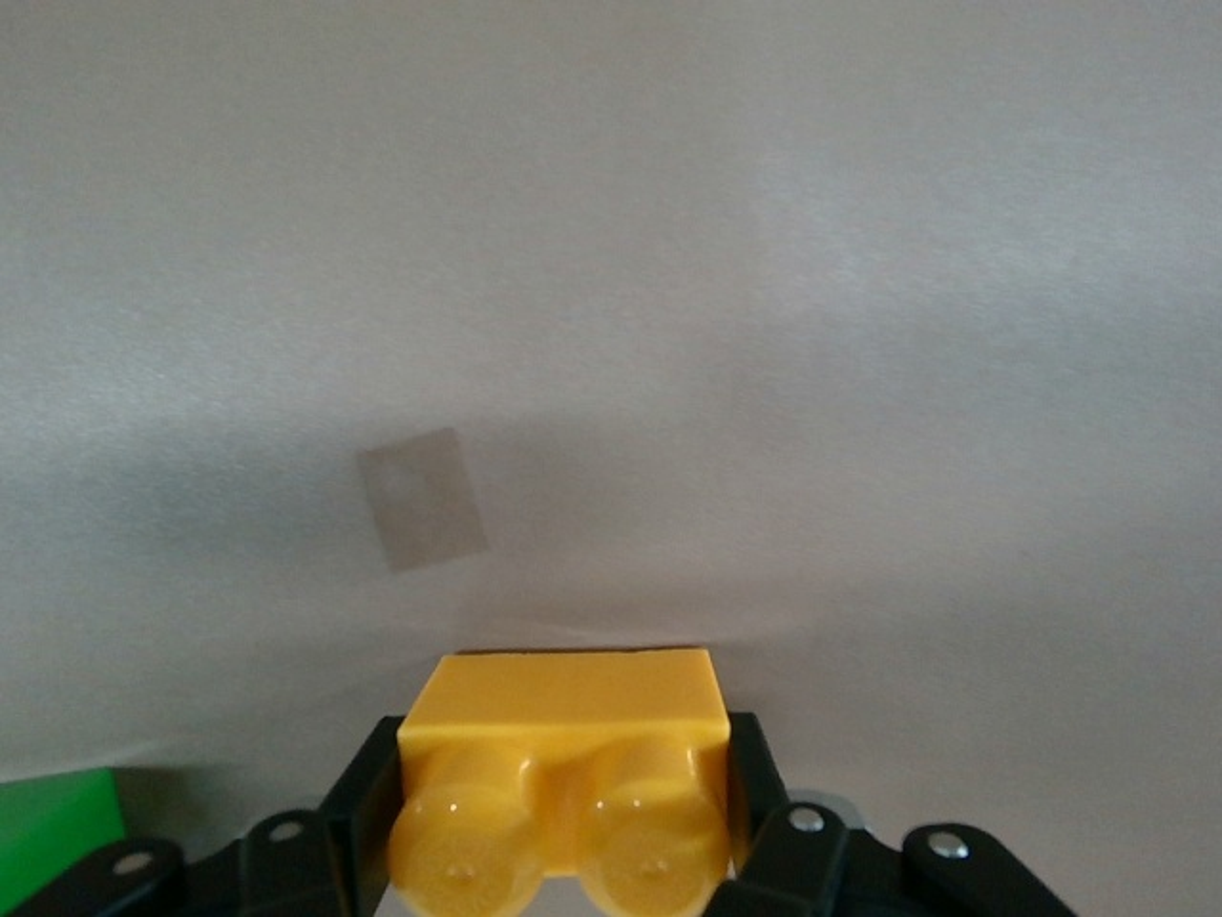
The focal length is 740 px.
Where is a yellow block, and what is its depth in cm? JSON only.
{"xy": [554, 763], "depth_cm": 13.5}
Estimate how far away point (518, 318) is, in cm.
16.5
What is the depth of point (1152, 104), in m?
0.164
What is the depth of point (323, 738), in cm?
17.4
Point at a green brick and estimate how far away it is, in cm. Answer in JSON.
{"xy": [58, 820], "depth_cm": 15.8}
